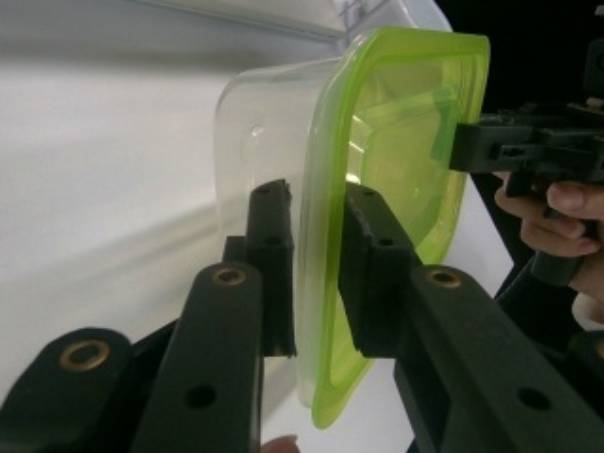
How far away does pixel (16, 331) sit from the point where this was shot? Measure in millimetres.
134 mm or so.
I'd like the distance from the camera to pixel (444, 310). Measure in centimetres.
6.8 cm or so.
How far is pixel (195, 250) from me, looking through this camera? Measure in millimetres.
Somewhere near 200 mm.
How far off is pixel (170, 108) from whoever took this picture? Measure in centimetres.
The depth is 21.9 cm.
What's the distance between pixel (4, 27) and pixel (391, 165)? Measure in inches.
It comes to 7.0 in.
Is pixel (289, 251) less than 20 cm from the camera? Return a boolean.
True
